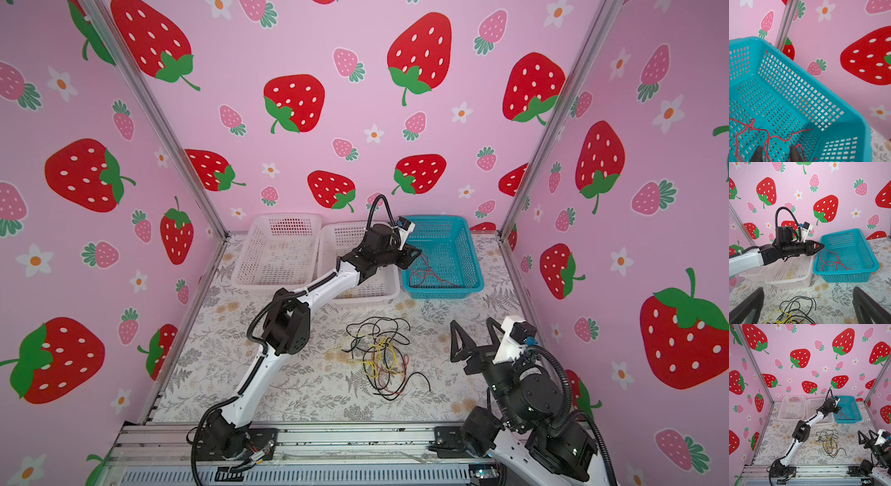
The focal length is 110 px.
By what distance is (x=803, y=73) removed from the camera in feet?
0.905

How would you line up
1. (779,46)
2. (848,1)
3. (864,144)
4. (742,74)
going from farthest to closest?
1. (779,46)
2. (848,1)
3. (742,74)
4. (864,144)

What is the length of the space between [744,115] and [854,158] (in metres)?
0.230

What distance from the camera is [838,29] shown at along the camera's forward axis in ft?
1.392

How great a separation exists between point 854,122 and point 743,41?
313mm

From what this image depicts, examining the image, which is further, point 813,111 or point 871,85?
point 871,85

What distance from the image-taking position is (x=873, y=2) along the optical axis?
376mm

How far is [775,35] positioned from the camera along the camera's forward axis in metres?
0.469

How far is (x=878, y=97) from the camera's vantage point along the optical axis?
1.538ft

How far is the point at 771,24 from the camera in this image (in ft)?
1.344

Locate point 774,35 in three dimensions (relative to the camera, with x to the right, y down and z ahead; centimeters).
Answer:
(-15.5, -18.7, 46.8)

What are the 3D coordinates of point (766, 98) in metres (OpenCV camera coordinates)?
(-0.123, 0.046, 0.291)

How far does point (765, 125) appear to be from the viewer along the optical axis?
23.7 centimetres

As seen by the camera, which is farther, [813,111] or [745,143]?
[813,111]

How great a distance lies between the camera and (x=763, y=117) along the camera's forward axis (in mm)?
247

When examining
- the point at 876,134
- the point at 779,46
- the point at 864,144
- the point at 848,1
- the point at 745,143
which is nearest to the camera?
the point at 745,143

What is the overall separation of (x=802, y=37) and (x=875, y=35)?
23.3 centimetres

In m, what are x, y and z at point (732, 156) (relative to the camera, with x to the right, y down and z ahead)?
(-0.141, 0.132, 0.162)

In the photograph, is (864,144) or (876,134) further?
(876,134)

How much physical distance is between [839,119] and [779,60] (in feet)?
0.660

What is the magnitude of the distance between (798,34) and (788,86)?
0.265 meters

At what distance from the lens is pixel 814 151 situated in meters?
0.264

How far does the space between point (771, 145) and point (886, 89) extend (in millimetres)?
409
